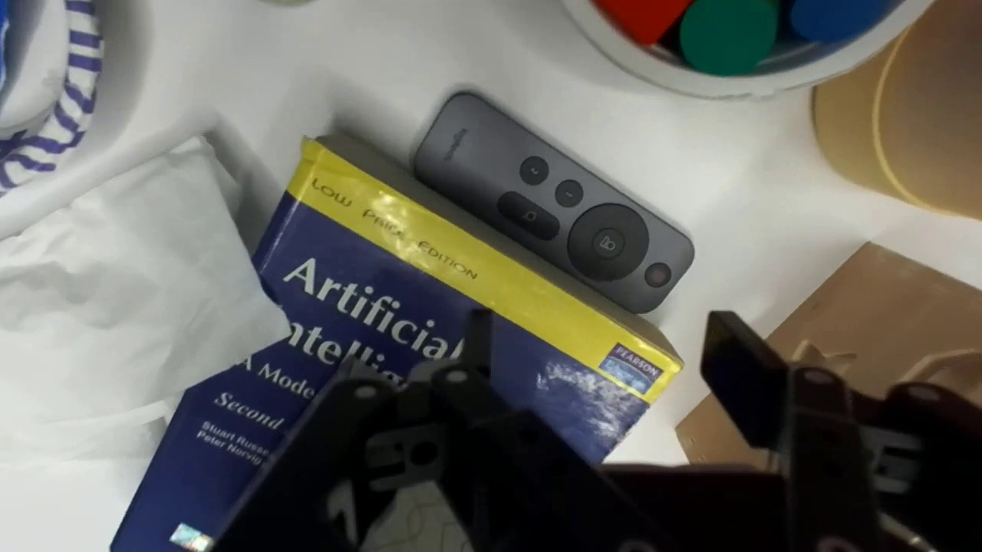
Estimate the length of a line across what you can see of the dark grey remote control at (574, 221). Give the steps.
Actual size ≈ 14.1 cm
Edge pixels: (431, 124), (672, 288)
Size in the image = √((672 − 431)² + (288 − 124)²) = 292 px
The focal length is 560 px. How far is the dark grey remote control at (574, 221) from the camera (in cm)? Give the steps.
Depth = focal length × actual size / size in the image = 560 × 14.1 / 292 = 27.0 cm
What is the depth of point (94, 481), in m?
0.319
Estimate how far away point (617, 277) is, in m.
0.277
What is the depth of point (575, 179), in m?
0.261
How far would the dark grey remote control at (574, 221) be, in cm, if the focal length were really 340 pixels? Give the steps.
Depth = focal length × actual size / size in the image = 340 × 14.1 / 292 = 16.4 cm
